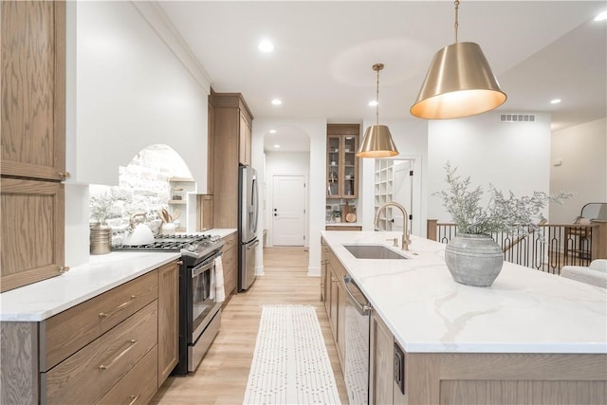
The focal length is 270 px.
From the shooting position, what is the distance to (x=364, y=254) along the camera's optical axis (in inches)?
100

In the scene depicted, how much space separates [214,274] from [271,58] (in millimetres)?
2189

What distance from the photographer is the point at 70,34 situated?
137cm

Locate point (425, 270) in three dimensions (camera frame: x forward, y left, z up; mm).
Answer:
(1481, -669, -375)

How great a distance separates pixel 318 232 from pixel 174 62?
3.24 m

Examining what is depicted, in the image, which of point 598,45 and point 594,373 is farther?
point 598,45

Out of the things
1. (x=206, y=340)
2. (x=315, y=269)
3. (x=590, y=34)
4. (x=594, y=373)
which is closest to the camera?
(x=594, y=373)

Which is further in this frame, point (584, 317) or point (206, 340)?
point (206, 340)

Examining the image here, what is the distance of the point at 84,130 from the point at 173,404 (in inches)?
66.9

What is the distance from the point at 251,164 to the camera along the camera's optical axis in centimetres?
468

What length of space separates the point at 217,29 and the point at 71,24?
120 cm

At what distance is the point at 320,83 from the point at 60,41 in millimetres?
2561

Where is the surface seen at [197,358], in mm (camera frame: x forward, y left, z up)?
(2027, 794, -1168)

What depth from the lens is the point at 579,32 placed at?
264cm

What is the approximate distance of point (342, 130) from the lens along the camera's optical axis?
5.19m

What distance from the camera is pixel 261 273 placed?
469 centimetres

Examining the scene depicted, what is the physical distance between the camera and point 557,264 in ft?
16.5

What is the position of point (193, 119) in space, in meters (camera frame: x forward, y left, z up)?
(2.88, 1.17, 0.88)

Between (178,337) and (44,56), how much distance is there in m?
1.80

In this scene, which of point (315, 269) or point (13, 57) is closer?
point (13, 57)

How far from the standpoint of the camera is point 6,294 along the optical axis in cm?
107

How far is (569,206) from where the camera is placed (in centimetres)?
629

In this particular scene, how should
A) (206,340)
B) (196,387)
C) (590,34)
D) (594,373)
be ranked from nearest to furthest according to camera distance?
(594,373)
(196,387)
(206,340)
(590,34)
